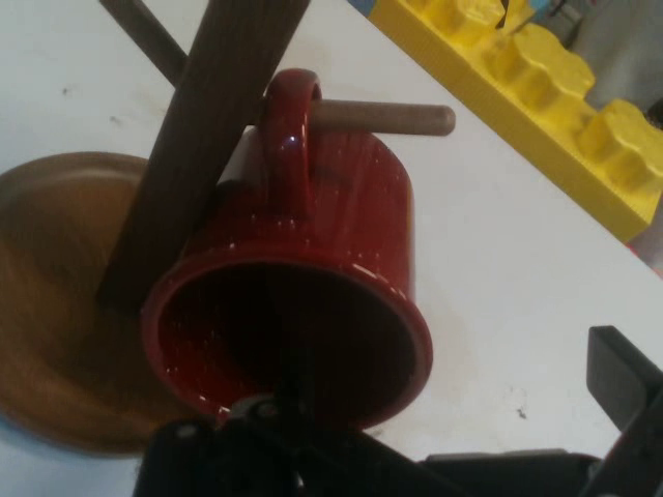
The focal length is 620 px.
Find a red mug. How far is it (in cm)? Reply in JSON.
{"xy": [307, 206], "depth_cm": 19.4}
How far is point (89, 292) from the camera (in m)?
0.267
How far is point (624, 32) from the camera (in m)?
0.854
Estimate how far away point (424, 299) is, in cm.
38.5
